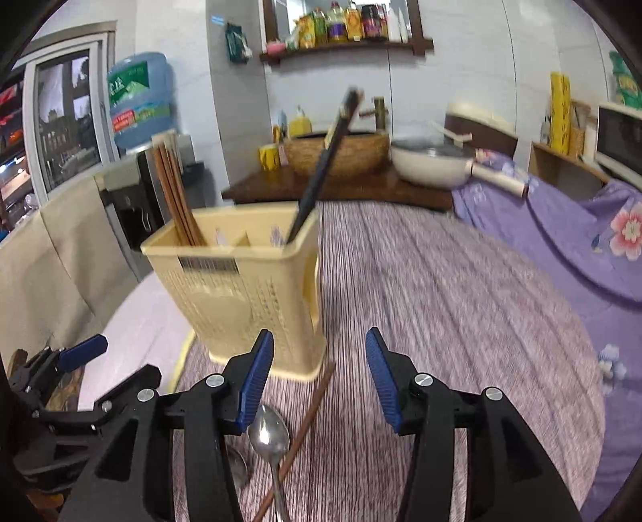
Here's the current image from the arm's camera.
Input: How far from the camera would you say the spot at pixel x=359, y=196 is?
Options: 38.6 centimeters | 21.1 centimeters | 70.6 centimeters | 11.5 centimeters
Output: 70.6 centimeters
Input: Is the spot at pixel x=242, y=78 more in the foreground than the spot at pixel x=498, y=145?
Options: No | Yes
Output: No
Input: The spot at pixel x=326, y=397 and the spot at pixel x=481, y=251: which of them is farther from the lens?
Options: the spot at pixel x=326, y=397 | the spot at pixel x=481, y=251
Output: the spot at pixel x=481, y=251
